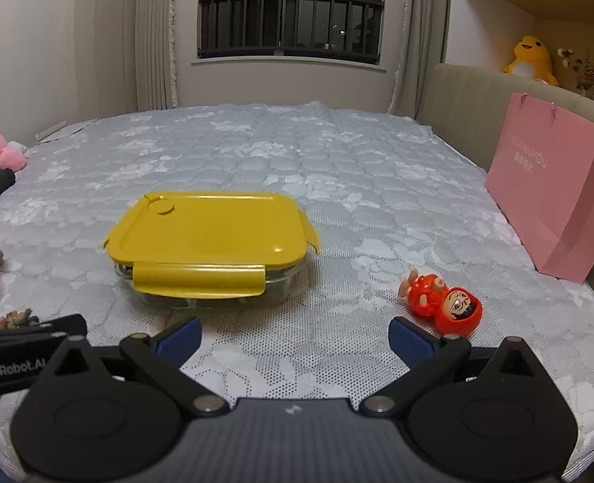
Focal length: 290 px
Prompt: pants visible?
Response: nope

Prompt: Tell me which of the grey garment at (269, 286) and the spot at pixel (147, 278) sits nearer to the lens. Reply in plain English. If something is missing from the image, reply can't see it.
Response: can't see it

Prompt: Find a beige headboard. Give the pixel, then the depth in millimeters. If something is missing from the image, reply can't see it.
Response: (460, 105), 904 mm

